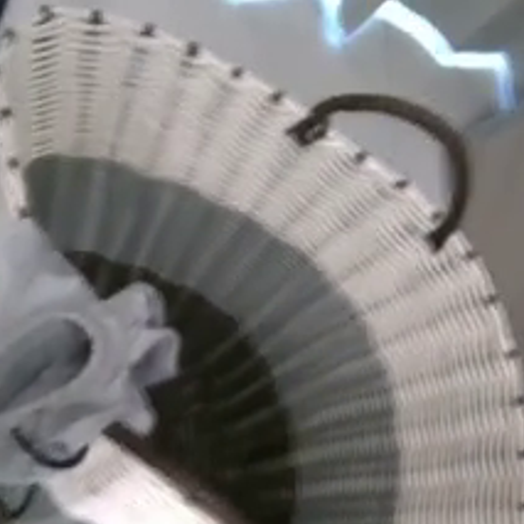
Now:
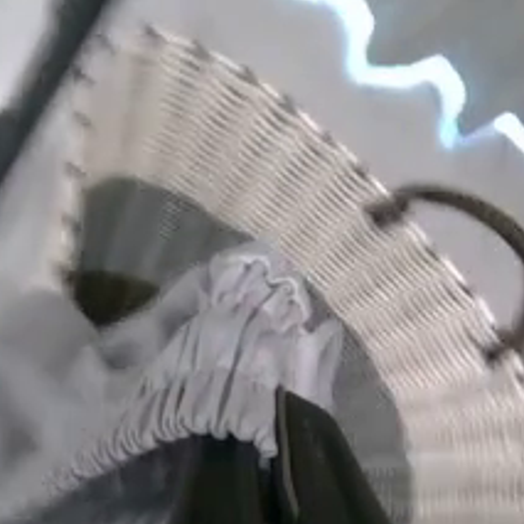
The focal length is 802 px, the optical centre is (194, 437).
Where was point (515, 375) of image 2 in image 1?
[460, 253]
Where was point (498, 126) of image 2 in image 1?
[379, 14]
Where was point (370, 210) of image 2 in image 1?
[290, 132]
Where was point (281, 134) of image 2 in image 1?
[191, 79]
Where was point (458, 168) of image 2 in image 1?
[351, 63]
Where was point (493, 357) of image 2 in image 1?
[437, 241]
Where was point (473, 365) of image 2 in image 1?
[421, 252]
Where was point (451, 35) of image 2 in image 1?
out of view
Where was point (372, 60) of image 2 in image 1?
out of view
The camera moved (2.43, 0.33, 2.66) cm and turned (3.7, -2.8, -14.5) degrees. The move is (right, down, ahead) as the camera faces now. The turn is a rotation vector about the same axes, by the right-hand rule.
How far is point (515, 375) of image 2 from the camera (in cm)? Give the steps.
Same point in image 1: (460, 253)
Lens distortion: small
Corrected for the turn = (460, 253) rotated by (-3.7, 2.8, 14.5) degrees = (533, 381)
Disparity in x = 533 - 515 = 18 px
Pixels from centre = 533 - 194 = 339 px
Depth = (focal length · move right - pixels from centre · move ahead) / disparity = (802 · 2.43 - 339 · 2.66) / 18 = (1948.86 - 901.74) / 18 = 1047.12 / 18 = 58.2 cm
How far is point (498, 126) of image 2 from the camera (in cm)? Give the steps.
Same point in image 1: (379, 14)
Lens distortion: small
Corrected for the turn = (379, 14) rotated by (-3.7, 2.8, 14.5) degrees = (507, 135)
Disparity in x = 507 - 498 = 9 px, too small to triangulate
Estimated depth ≈ 128.2 cm
